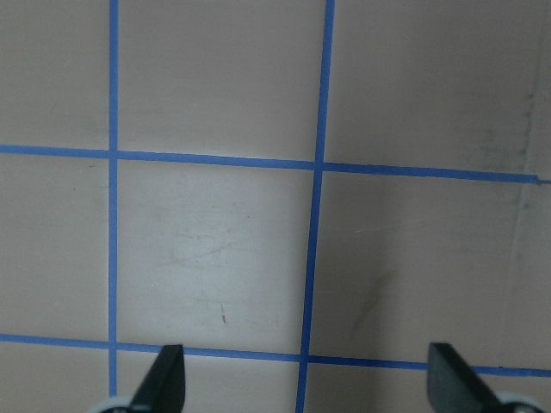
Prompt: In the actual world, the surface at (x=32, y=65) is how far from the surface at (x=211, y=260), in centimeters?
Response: I'd say 30.6 cm.

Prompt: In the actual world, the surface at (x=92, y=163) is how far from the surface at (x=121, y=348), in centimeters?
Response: I'd say 23.4 cm.

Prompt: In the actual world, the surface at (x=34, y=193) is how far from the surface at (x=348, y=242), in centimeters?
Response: I'd say 38.2 cm.

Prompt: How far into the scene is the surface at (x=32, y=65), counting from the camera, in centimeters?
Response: It's about 45.8 cm away.

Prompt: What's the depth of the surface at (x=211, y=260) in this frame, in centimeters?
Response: It's roughly 48.5 cm from the lens.

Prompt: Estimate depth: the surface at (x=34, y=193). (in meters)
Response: Its depth is about 0.478 m.

